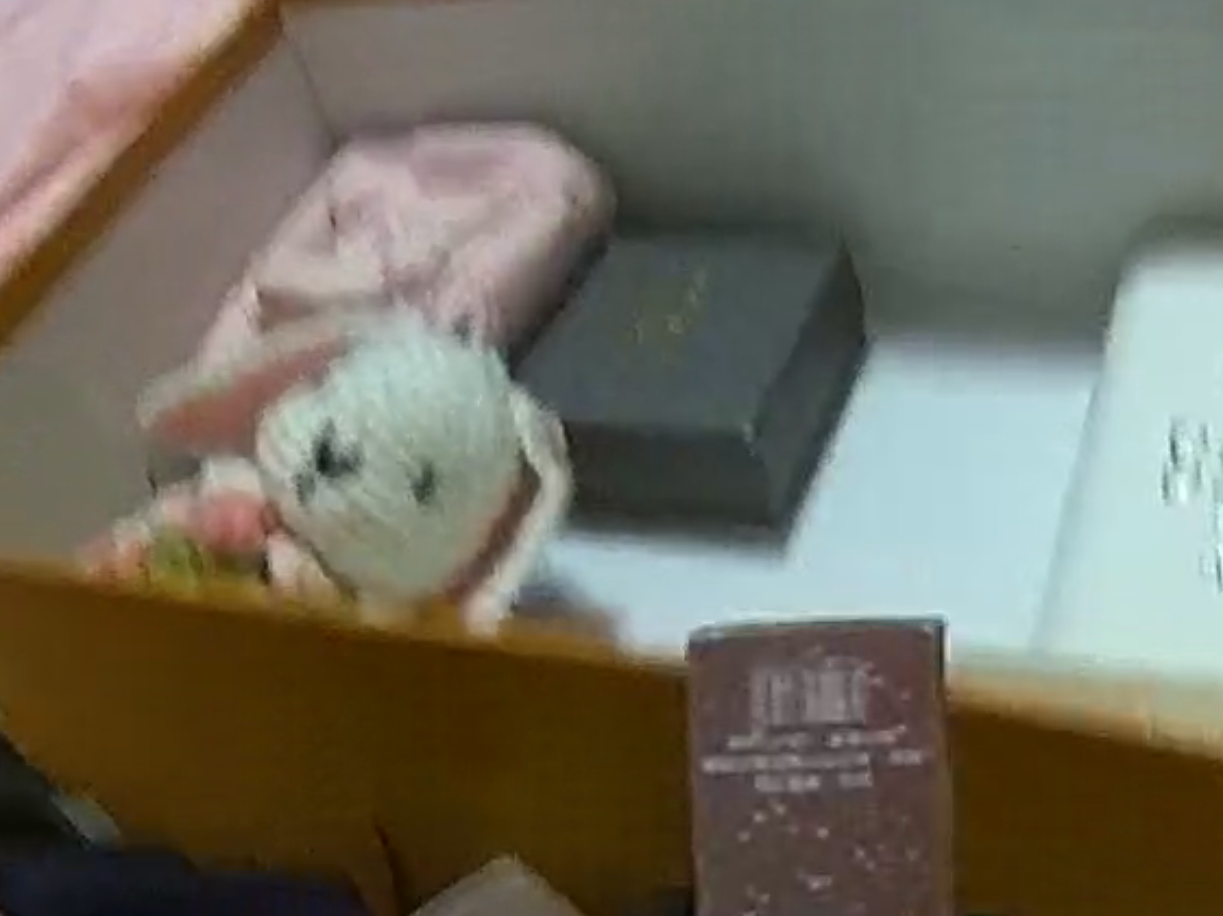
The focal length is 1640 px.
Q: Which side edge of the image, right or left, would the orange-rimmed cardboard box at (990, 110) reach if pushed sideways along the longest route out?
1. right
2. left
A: 2
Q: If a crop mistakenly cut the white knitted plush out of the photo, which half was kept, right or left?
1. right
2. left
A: 1
